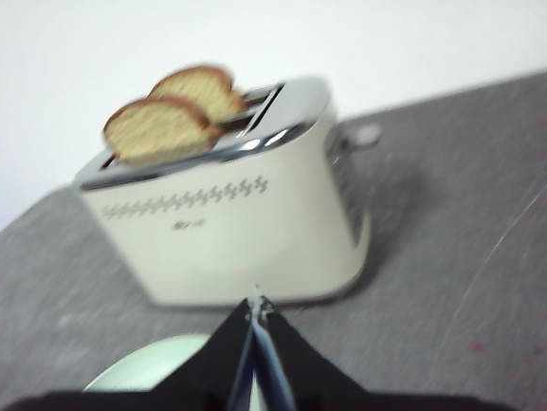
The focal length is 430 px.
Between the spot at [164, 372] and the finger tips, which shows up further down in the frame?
The spot at [164, 372] is further down in the frame.
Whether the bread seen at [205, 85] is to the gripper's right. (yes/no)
No.
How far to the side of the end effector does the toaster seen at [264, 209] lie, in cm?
It comes to 0.7 centimetres to the right.
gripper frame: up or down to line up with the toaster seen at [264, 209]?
It's down in the gripper's frame.
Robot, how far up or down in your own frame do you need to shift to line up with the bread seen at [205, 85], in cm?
Roughly 5.0 centimetres up.
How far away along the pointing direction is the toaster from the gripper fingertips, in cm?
Approx. 20.8 centimetres.
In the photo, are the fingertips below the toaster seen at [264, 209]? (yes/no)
Yes.
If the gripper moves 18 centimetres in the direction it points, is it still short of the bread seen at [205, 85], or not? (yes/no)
Yes.
